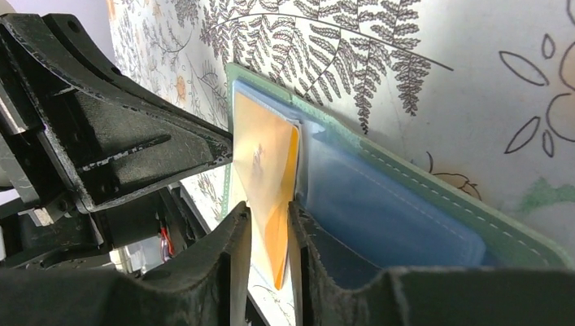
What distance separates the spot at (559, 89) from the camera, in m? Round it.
0.07 meters
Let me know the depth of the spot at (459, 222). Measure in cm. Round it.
9 centimeters
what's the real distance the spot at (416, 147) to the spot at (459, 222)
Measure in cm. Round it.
2 centimeters
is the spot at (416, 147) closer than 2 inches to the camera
No
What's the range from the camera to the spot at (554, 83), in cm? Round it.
7 centimeters
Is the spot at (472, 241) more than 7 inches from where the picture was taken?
No
